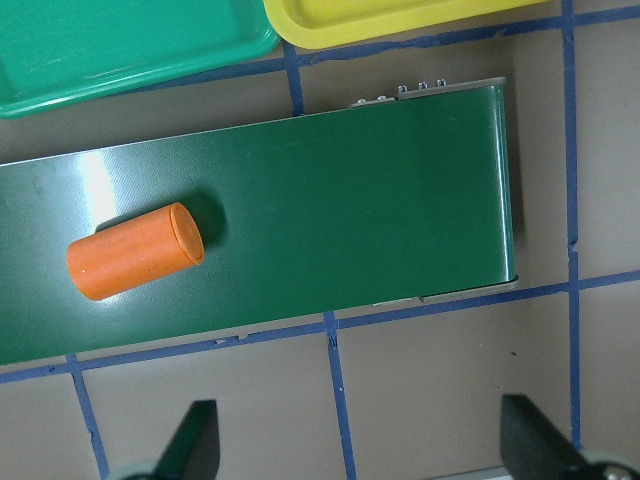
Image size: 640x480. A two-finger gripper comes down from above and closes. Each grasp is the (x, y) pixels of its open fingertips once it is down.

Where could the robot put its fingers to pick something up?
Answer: [[118, 207], [159, 291]]

